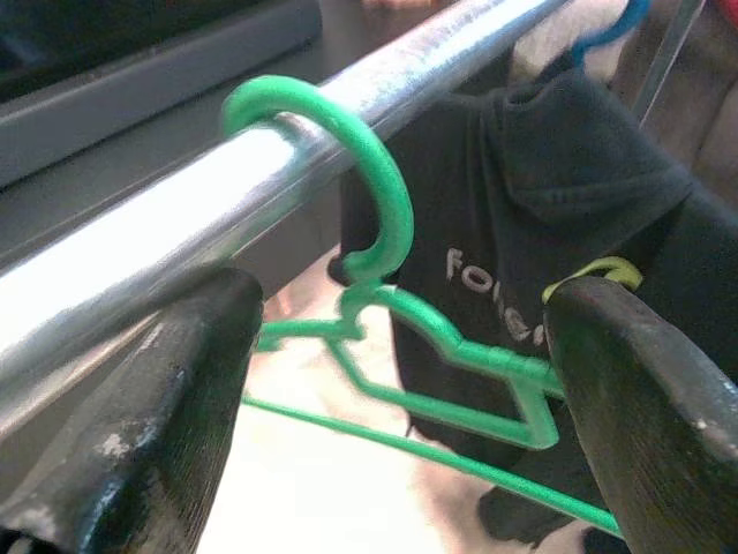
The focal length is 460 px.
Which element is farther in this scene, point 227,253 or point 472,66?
point 472,66

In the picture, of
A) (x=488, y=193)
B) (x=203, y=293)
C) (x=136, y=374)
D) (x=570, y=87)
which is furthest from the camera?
(x=488, y=193)

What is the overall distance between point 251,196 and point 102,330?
36 mm

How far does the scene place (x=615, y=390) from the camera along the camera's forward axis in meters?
0.073

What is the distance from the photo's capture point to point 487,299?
1.170 ft

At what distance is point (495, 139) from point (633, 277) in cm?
10.3

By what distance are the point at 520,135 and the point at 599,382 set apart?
186mm

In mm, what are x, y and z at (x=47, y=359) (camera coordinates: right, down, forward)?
(-50, 12, 71)

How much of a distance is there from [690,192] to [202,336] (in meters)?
0.230

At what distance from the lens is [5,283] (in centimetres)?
7.2

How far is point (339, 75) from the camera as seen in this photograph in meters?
0.113

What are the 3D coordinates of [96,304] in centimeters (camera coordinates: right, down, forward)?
(-4.4, 0.4, 7.4)

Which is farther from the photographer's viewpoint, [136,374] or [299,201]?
[299,201]

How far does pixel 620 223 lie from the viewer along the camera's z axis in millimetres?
227

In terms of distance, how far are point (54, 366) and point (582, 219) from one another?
232mm

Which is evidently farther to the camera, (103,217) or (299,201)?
(299,201)

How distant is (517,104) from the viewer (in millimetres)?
232

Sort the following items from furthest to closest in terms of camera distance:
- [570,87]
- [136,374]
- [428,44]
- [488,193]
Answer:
[488,193] > [570,87] > [428,44] > [136,374]

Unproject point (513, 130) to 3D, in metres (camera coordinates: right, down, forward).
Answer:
(0.072, -0.075, 0.237)

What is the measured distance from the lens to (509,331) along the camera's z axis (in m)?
0.341

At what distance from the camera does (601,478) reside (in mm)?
77

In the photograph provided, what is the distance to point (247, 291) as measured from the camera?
0.095m

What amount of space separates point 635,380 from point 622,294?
22 millimetres
